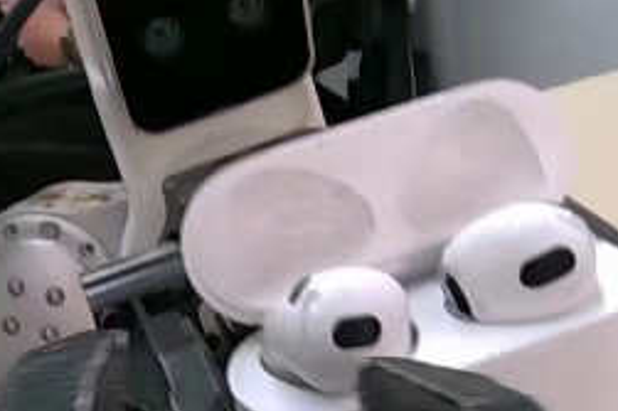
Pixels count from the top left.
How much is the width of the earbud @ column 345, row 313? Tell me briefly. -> Looks like 2.3 centimeters.
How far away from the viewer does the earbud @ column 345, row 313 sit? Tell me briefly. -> Its depth is about 14.8 centimeters.
